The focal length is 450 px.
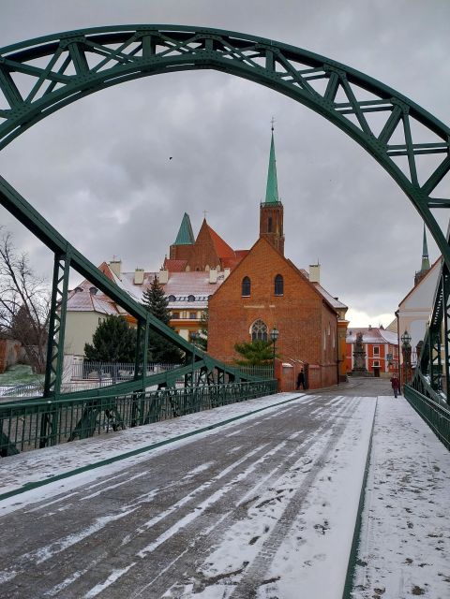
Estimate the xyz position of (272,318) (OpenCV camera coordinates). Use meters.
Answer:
(4.43, 1.80, 42.56)

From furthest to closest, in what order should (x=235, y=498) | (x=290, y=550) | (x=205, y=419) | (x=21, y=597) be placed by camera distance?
1. (x=205, y=419)
2. (x=235, y=498)
3. (x=290, y=550)
4. (x=21, y=597)

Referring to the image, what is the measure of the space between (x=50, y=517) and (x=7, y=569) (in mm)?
1290

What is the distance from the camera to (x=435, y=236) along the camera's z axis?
590 centimetres

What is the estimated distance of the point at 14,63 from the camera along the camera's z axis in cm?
664

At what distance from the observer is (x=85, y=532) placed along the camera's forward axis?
4.63 m

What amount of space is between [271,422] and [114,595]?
1086 centimetres

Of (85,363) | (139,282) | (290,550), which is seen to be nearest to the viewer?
(290,550)

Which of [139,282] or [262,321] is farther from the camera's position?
[139,282]

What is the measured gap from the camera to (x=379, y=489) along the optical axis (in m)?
6.32

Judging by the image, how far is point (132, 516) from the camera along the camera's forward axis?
5156 millimetres

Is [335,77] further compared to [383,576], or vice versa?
[335,77]

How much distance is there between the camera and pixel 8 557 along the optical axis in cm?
403

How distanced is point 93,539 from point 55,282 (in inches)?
265

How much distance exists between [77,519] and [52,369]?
18.5ft

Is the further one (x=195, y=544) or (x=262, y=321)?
(x=262, y=321)

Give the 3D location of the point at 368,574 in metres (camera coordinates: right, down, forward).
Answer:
(1.19, 2.28, 3.77)

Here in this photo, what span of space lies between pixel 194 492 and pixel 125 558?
7.03ft

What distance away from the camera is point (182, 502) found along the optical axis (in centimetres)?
570

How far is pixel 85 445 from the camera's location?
361 inches

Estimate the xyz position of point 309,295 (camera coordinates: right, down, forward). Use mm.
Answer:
(7838, -390, 42031)

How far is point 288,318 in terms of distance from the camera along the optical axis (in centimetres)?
4212

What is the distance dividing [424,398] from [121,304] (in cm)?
967
